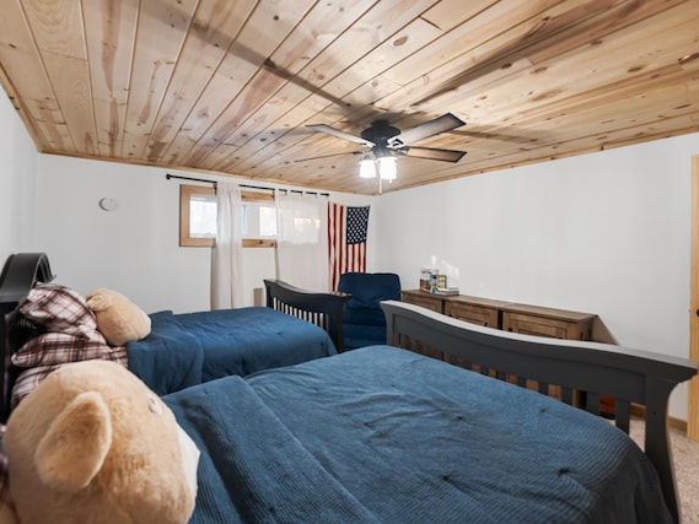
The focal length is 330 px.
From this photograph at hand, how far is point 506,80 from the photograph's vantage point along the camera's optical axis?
1.71 metres

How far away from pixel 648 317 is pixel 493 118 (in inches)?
80.9

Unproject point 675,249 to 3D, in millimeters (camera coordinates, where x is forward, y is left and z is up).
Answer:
(2525, -2485, 94)

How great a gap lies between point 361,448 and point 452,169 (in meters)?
3.33

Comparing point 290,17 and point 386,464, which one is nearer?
point 386,464

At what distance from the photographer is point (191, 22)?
4.24ft

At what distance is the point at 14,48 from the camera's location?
1.46 m

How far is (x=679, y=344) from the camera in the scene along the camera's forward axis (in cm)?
251

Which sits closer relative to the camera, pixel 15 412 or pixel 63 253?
pixel 15 412

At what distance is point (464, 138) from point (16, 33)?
2.56m

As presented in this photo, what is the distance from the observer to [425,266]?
4408 millimetres

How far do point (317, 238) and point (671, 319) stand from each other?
11.8ft

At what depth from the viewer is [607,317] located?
9.39 feet

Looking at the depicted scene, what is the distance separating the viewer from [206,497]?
81 cm

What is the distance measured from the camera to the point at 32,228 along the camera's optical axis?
2886 mm

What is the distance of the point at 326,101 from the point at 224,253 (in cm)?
240

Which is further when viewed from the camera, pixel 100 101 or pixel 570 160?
pixel 570 160

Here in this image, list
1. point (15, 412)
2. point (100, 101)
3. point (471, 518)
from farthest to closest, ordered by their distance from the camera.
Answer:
point (100, 101) → point (471, 518) → point (15, 412)

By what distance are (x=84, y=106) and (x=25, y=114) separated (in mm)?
509

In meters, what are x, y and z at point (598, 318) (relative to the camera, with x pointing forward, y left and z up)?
(2.91, -2.19, -0.50)

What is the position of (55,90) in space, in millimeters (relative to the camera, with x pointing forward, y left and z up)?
(1858, 1612, 946)

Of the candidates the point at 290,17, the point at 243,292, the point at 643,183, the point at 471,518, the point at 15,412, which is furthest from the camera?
the point at 243,292

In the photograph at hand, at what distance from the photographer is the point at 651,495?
1052 millimetres
